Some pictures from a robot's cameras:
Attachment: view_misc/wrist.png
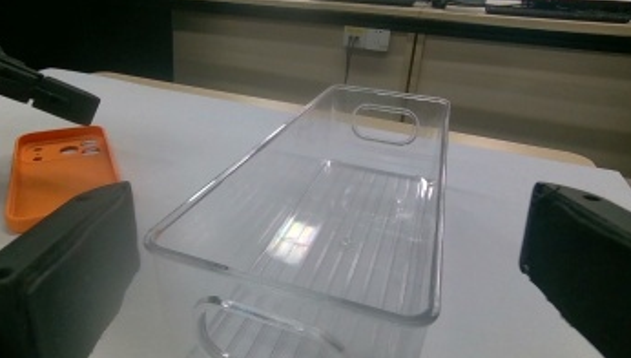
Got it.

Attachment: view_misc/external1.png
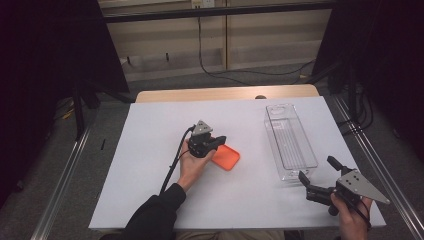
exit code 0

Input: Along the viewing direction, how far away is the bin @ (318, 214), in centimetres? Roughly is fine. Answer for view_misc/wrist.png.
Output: Approximately 29 cm.
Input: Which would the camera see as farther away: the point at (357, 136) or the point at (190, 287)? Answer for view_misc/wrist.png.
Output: The point at (357, 136), by depth.
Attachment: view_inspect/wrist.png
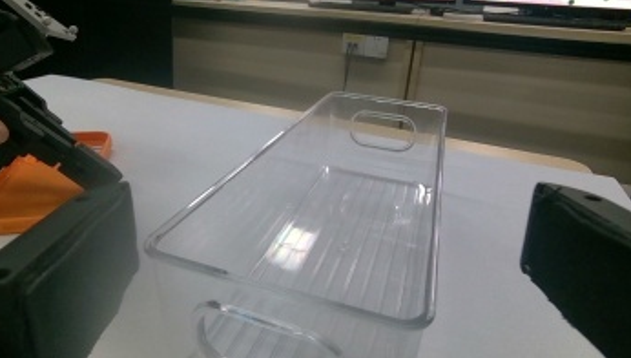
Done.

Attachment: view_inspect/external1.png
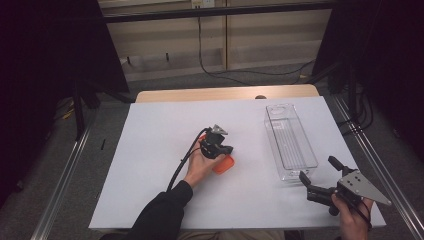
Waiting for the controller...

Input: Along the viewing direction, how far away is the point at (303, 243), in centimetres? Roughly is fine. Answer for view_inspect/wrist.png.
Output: Estimated at 27 cm.
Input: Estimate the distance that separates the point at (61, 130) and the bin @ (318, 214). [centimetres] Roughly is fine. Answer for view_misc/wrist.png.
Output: About 27 cm.
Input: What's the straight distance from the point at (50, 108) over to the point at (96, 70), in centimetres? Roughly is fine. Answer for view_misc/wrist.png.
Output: Roughly 143 cm.
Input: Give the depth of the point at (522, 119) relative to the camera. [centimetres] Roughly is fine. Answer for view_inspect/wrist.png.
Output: That's 144 cm.
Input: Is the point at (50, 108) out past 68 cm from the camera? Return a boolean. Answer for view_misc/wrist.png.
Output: false
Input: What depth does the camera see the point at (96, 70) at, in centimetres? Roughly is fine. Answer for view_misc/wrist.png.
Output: Looks like 148 cm.
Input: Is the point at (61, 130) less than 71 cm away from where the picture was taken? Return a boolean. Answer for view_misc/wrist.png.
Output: true
